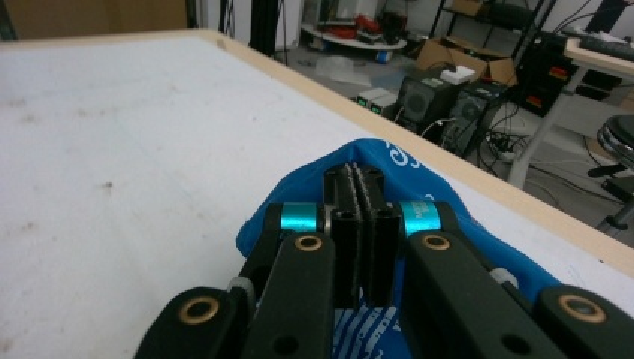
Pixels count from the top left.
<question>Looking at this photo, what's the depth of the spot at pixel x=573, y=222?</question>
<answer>~30.2 centimeters</answer>
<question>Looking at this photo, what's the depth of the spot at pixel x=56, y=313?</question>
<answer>~16.2 centimeters</answer>
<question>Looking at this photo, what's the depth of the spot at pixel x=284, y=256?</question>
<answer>~6.5 centimeters</answer>
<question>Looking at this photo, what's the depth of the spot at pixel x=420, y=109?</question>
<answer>~147.1 centimeters</answer>
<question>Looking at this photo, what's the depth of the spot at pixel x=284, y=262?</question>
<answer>~6.3 centimeters</answer>
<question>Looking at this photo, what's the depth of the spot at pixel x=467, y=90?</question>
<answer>~150.1 centimeters</answer>
